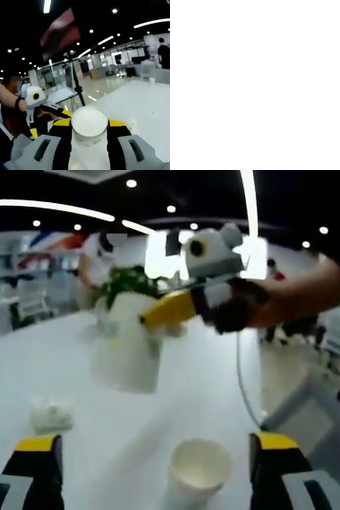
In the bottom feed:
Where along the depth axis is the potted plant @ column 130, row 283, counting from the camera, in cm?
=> about 77.8 centimeters
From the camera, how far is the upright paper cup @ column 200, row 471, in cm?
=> about 17.4 centimeters
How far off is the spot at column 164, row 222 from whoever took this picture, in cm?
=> about 467.0 centimeters
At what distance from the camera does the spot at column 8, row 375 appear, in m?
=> about 0.435 meters
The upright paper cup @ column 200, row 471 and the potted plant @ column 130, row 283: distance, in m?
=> about 0.746 meters
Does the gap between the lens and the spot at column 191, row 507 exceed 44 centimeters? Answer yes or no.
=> no
